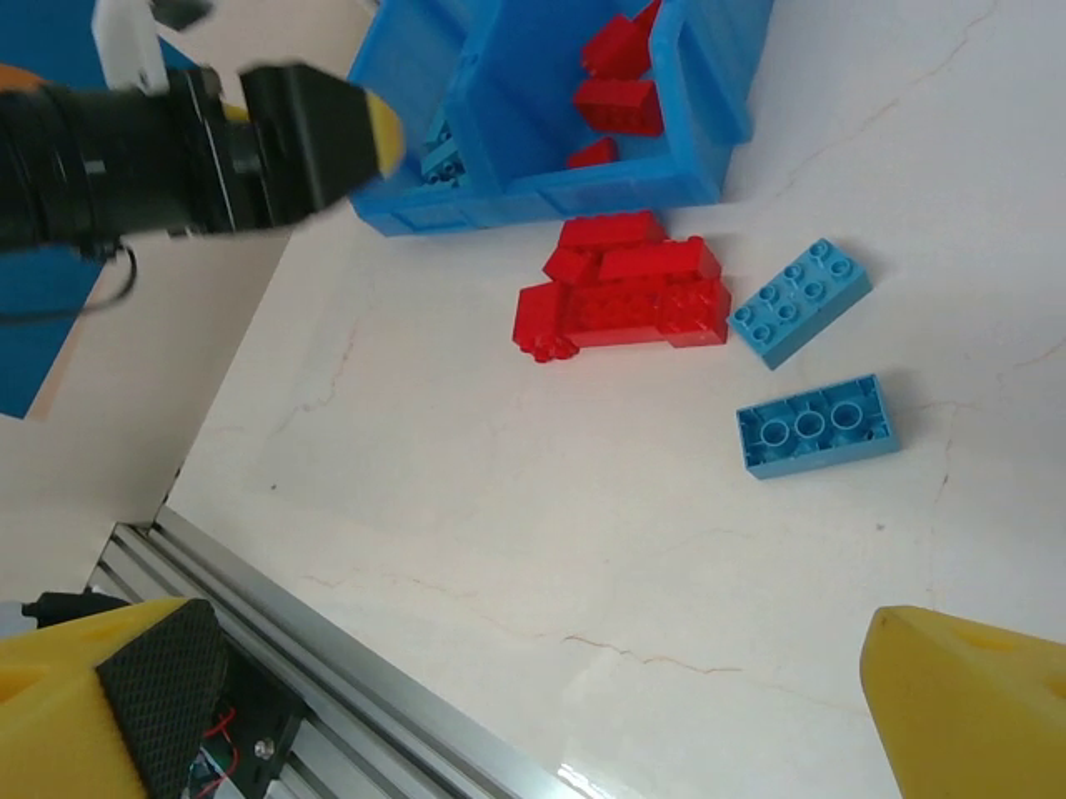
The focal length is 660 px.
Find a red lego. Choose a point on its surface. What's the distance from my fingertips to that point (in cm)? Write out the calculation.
Where the fingertips would meet: at (539, 633), depth: about 9.4 cm
Red lego: at (617, 107), depth: about 44.1 cm
Forward = object depth - fingertip depth = 44.1 - 9.4 = 34.7 cm
Right of the fingertips: about 5.8 cm
Down from the fingertips: about -23.2 cm
Distance = sqrt(forward^2 + right^2 + down^2) = sqrt(34.7^2 + 5.8^2 + (-23.2)^2) = 42.1 cm
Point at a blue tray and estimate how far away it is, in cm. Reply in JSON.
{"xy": [493, 62], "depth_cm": 42.2}
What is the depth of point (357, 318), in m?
0.589
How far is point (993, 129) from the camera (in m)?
0.320
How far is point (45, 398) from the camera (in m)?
0.649
